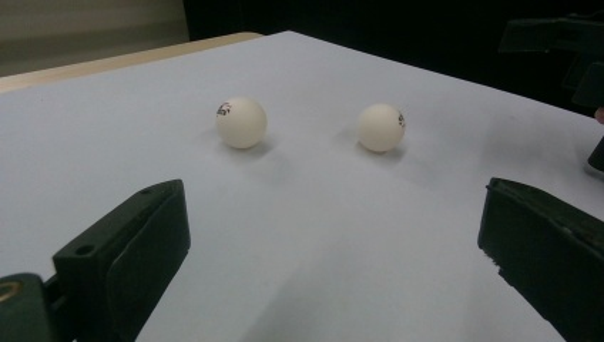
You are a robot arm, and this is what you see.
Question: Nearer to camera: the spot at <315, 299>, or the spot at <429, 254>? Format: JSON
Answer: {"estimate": "spot at <315, 299>"}

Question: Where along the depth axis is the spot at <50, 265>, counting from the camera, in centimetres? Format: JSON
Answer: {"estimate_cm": 15.4}

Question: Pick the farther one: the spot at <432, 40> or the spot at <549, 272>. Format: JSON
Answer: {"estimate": "spot at <432, 40>"}

